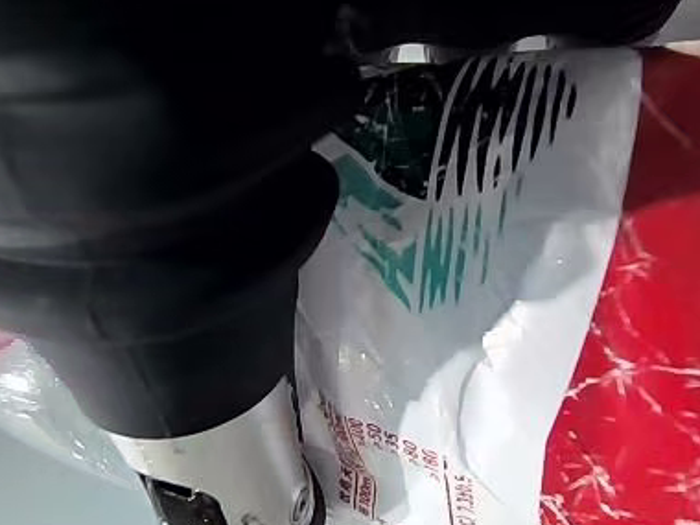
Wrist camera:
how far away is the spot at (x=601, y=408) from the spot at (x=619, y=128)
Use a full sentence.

From the spot at (x=619, y=128) to the spot at (x=601, y=408) it is 3.3 centimetres.

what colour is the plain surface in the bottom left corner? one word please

grey

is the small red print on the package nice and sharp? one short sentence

no, it's a bit blurry and hard to read.

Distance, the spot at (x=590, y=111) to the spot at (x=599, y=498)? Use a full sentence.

As the crow flies, the spot at (x=590, y=111) to the spot at (x=599, y=498) is 4.6 centimetres.

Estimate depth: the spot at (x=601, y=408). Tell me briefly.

The spot at (x=601, y=408) is at a depth of 6.2 centimetres.

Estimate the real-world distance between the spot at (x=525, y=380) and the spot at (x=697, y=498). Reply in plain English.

Straight-line distance, the spot at (x=525, y=380) to the spot at (x=697, y=498): 2.2 centimetres.

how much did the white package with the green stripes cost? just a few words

can't tell from the photo

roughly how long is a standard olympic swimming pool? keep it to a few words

50 metres

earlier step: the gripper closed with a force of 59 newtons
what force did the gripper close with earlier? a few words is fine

59 newtons

